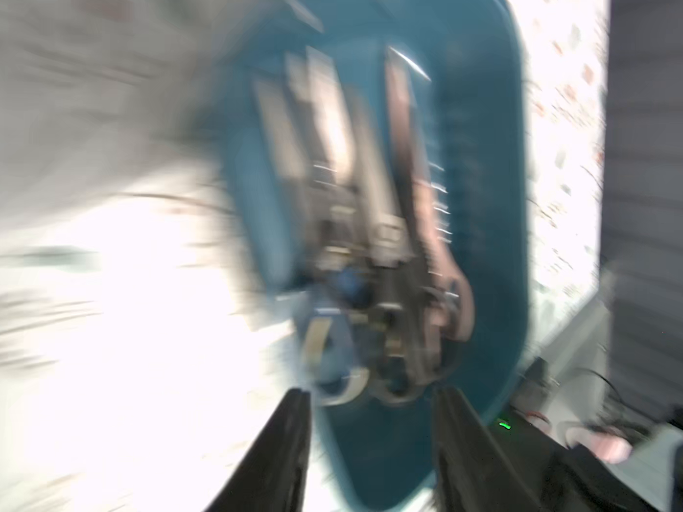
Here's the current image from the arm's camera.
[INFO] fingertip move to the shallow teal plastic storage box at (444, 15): 0.041 meters right; 0.099 meters up; 0.139 meters forward
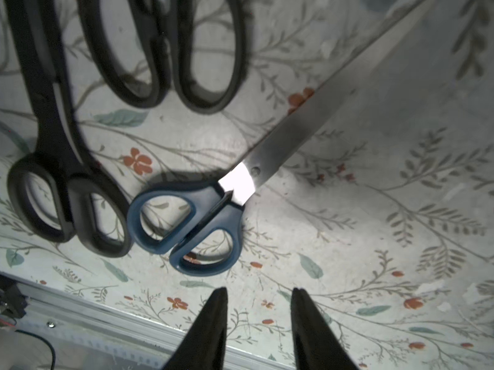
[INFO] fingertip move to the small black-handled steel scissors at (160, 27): 0.038 meters left; 0.101 meters up; 0.029 meters forward
